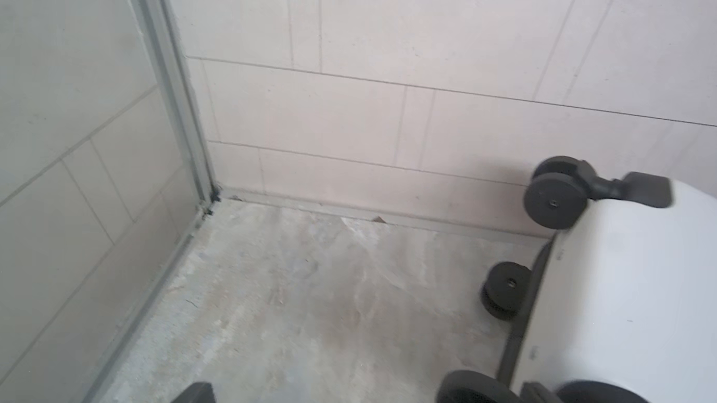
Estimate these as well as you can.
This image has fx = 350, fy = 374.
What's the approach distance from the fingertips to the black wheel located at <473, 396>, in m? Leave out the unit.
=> 0.063
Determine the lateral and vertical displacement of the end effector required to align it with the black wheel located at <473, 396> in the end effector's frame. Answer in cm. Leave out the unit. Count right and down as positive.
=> [+5.8, +9.7]
